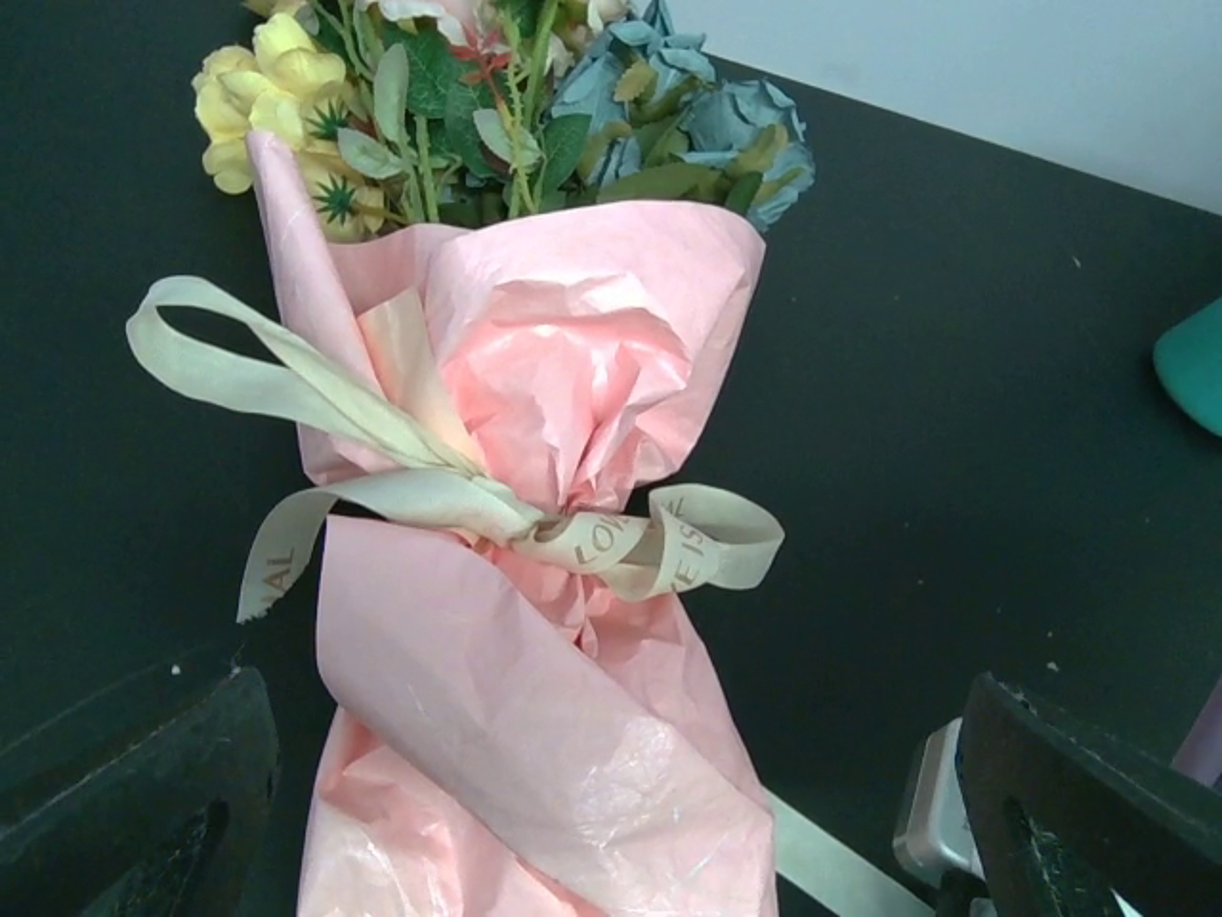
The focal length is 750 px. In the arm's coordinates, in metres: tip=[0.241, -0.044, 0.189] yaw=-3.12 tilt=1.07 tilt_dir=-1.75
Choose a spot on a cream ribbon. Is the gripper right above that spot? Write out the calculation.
Cream ribbon: at (430, 497)
Spot straight below the gripper: (436, 852)
Error right in the image ≈ -0.021 m
Error up in the image ≈ 0.095 m
Image right, in the arm's axes = (cos(yaw), sin(yaw)) = (cos(-3.12), sin(-3.12)) = (-1.000, -0.022)
Image up, in the arm's axes = (-sin(yaw), cos(yaw)) = (0.022, -1.000)
Move = error right × image right + error up × image up = -0.021 × (-1.000, -0.022) + 0.095 × (0.022, -1.000) = (0.023, -0.095) m
New position = tip + move = (0.241, -0.044) + (0.023, -0.095) = (0.264, -0.139) m
Length of the move = √(0.023² + (-0.095)²) = 0.098 m
Lined up (within 0.02 m)? 0.098 ≥ 0.02, so no
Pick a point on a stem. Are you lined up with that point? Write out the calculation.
Stem: at (422, 123)
Spot straight below the gripper: (436, 852)
Error right in the image ≈ -0.053 m
Error up in the image ≈ 0.272 m
Image right, in the arm's axes = (cos(yaw), sin(yaw)) = (cos(-3.12), sin(-3.12)) = (-1.000, -0.022)
Image up, in the arm's axes = (-sin(yaw), cos(yaw)) = (0.022, -1.000)
Move = error right × image right + error up × image up = -0.053 × (-1.000, -0.022) + 0.272 × (0.022, -1.000) = (0.059, -0.271) m
New position = tip + move = (0.241, -0.044) + (0.059, -0.271) = (0.300, -0.315) m
Length of the move = √(0.059² + (-0.271)²) = 0.277 m
Lined up (within 0.02 m)? 0.277 ≥ 0.02, so no
